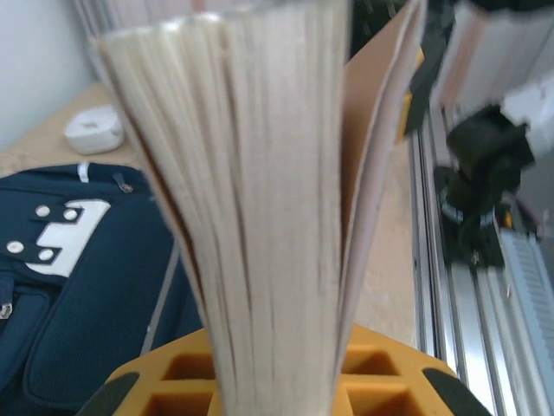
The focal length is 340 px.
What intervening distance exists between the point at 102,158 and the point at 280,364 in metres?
0.62

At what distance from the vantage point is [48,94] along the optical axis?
2.288ft

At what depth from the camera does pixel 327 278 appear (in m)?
0.05

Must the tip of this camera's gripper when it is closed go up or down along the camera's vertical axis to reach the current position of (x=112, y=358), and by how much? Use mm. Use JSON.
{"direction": "down", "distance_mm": 89}

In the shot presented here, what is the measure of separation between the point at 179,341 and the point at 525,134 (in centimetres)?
43.3

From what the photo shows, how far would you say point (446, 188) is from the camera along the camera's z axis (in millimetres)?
504

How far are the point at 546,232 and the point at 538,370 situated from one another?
0.21 meters

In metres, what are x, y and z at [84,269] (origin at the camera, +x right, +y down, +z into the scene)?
(-0.193, 0.063, 0.343)

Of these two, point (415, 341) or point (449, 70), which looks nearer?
point (415, 341)

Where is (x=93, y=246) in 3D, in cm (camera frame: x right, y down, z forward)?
(-19.6, 4.2, 36.5)

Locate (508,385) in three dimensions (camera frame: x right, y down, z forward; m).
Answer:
(0.227, 0.171, 0.326)

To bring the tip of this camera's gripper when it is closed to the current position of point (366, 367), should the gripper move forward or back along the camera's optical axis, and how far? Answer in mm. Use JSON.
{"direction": "back", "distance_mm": 21}

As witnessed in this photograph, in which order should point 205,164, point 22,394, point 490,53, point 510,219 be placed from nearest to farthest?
1. point 205,164
2. point 22,394
3. point 510,219
4. point 490,53

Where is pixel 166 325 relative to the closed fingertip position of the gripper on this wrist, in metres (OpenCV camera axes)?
(-0.097, 0.069, 0.206)

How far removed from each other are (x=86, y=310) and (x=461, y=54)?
0.73 meters

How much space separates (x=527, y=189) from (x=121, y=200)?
1.937ft

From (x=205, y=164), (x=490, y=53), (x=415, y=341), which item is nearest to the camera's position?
(x=205, y=164)

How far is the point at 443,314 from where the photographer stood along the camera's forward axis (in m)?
0.38

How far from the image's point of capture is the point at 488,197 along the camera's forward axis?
421 millimetres

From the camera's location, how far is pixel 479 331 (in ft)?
1.19

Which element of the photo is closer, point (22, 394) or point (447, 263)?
point (22, 394)

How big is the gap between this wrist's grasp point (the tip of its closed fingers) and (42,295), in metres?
0.33

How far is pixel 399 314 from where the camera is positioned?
380 mm

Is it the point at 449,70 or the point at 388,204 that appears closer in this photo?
the point at 388,204

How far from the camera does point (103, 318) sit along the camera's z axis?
302 millimetres

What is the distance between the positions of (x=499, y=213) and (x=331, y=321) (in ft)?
1.72

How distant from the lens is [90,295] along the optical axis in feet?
1.05
